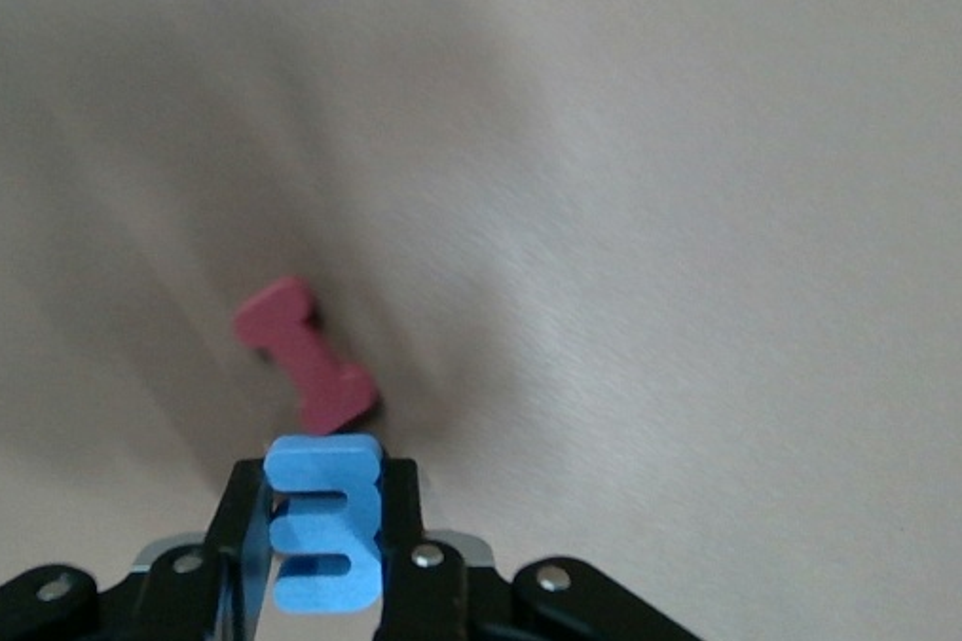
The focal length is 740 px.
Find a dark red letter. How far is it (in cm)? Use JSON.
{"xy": [310, 357], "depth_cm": 15.1}
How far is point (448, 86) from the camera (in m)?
0.152
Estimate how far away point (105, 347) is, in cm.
15.8
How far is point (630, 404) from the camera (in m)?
0.161
